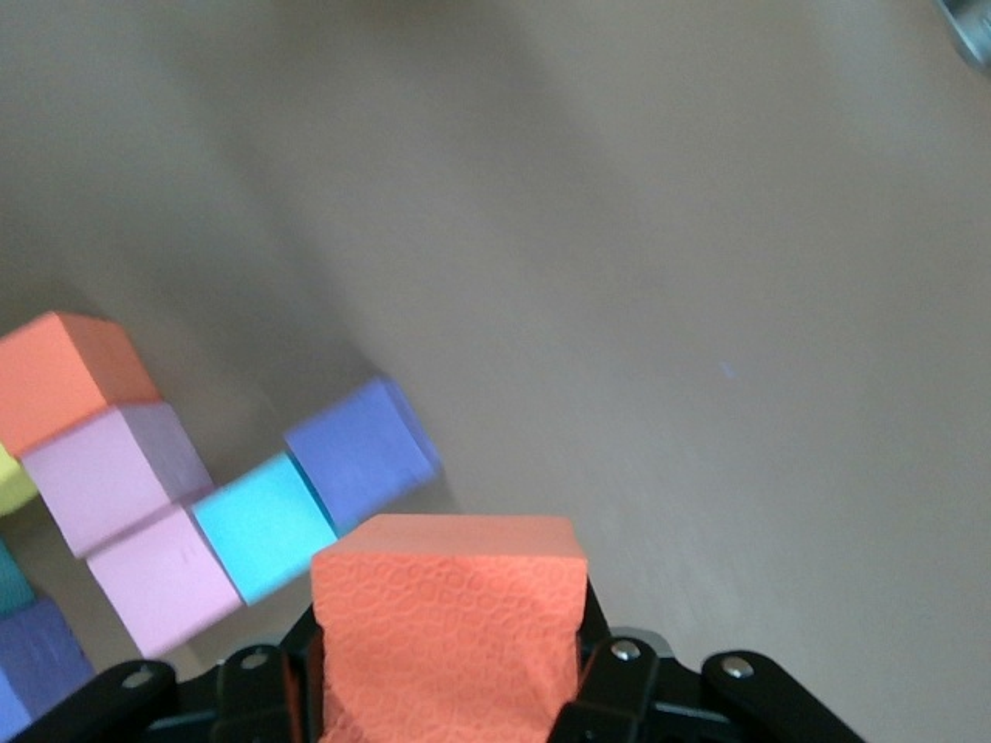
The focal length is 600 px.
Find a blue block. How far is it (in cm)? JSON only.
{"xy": [363, 452], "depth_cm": 33.3}
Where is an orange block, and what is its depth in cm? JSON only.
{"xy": [449, 615], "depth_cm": 12.8}
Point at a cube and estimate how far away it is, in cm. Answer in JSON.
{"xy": [166, 587], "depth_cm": 32.4}
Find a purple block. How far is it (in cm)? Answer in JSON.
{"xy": [129, 463], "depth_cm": 32.4}
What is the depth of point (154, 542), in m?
0.324
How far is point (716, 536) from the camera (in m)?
0.400
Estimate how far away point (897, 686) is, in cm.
40.3
